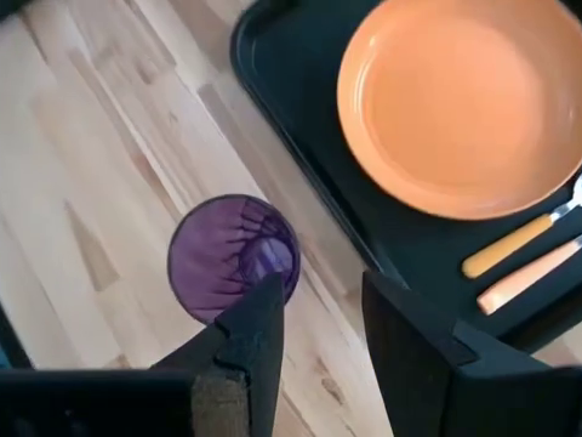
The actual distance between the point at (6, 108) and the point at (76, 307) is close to 0.258 meters.
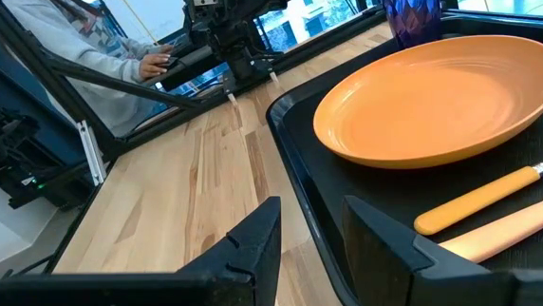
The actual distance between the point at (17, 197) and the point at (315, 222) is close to 0.818 meters.
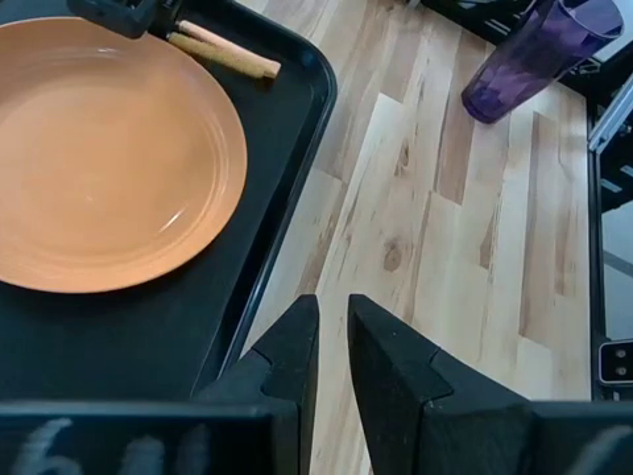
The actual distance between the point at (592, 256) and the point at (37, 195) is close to 0.600 meters.
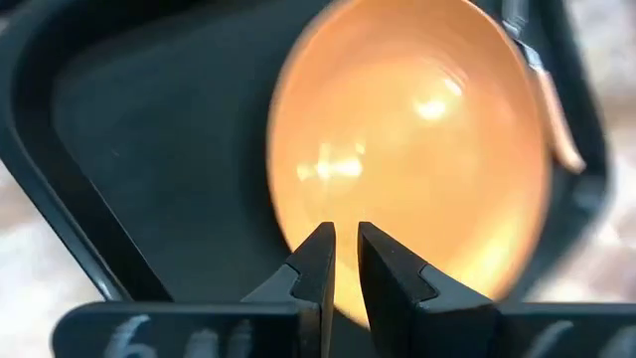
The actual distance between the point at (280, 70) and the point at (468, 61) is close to 0.163 meters.
